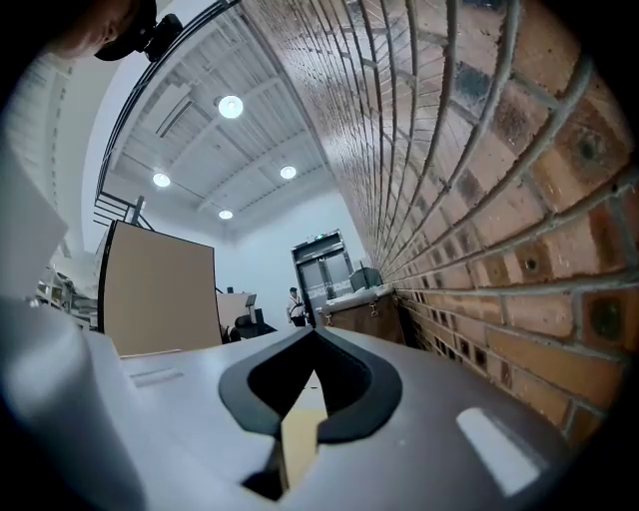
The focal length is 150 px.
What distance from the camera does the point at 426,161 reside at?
218mm

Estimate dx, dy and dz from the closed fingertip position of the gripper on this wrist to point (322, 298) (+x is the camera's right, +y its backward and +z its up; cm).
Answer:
(19.7, -480.8, -149.3)

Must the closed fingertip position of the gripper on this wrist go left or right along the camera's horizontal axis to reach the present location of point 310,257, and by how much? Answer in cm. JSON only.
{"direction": "left", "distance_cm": 25.4}

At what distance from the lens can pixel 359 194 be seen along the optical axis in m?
1.171

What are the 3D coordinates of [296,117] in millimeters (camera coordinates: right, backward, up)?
(-633, -3565, 4047)

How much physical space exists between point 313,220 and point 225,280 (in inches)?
172.67

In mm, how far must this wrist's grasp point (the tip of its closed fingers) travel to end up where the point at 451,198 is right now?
288

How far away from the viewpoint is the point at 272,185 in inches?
231.62

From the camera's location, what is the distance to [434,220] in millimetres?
276

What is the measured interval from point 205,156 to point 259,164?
5.935 feet

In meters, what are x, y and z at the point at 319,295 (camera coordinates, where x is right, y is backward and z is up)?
(0.056, -4.991, -1.464)

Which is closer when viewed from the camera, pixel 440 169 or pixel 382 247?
pixel 440 169

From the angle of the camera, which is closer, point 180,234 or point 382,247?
point 382,247

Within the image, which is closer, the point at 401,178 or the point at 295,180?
the point at 401,178

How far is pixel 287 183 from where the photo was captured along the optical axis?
6037mm

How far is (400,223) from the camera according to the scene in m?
0.509

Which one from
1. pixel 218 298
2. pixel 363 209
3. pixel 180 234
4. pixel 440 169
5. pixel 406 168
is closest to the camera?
pixel 440 169

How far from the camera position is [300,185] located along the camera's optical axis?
5.920 meters

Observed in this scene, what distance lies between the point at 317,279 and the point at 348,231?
199.5cm

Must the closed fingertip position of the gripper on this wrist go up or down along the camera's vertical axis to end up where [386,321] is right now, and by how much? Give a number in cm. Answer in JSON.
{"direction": "down", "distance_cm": 26.9}

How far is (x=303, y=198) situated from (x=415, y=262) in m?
5.808

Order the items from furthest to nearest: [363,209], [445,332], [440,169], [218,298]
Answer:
1. [218,298]
2. [363,209]
3. [445,332]
4. [440,169]

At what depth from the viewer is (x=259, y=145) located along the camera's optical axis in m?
4.072

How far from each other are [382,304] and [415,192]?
1.711 ft

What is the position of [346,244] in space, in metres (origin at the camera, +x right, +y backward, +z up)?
(0.980, -4.909, 0.294)

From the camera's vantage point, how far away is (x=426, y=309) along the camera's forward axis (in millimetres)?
491

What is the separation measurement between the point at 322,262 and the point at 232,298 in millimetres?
3036
